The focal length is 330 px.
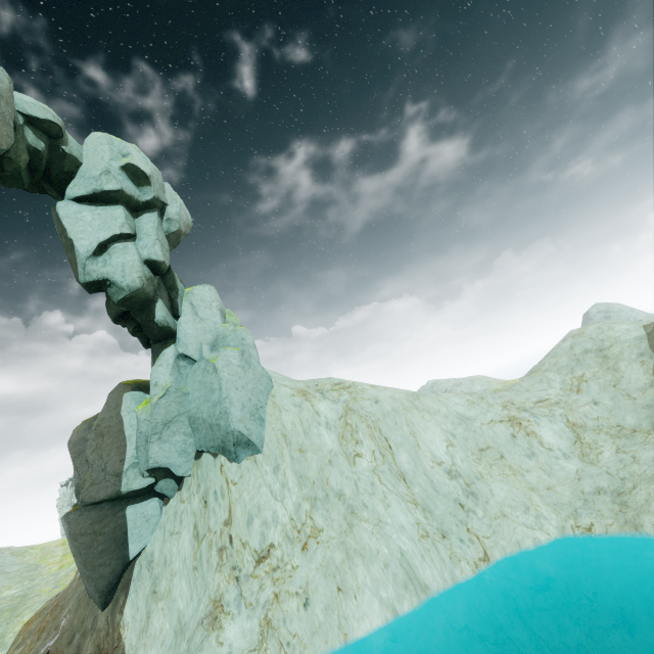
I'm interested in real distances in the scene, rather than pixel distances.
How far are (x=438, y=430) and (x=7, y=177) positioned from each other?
25.2 m

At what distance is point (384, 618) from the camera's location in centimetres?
1262

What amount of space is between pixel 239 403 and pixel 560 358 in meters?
20.5

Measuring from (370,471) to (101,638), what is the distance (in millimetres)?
15650

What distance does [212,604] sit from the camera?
14406mm

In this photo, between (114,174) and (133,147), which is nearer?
(114,174)

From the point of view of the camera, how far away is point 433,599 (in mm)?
13039

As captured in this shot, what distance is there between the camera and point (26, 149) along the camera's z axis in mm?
15242

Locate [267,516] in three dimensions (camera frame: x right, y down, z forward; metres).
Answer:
(-2.97, 9.41, 16.23)

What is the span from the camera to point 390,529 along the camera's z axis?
48.4 feet

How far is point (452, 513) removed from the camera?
15.6 metres

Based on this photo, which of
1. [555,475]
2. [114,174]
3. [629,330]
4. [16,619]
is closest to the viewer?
[555,475]

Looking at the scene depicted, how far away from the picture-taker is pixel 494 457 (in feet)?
56.6

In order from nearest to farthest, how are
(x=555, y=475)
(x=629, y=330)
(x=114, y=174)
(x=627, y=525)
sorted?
(x=627, y=525) < (x=555, y=475) < (x=114, y=174) < (x=629, y=330)

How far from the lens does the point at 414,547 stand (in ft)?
46.5

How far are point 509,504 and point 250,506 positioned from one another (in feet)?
41.0

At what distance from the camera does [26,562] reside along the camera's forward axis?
34531 millimetres

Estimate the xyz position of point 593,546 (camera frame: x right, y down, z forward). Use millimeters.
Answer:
(10443, 8599, 12828)

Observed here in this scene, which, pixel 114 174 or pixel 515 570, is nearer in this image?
pixel 515 570

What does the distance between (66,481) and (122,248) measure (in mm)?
65542

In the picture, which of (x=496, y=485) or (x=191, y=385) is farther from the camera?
(x=191, y=385)

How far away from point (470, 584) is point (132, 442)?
1807 cm

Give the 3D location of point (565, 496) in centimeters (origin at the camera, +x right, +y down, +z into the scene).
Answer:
(1087, 770, 1489)
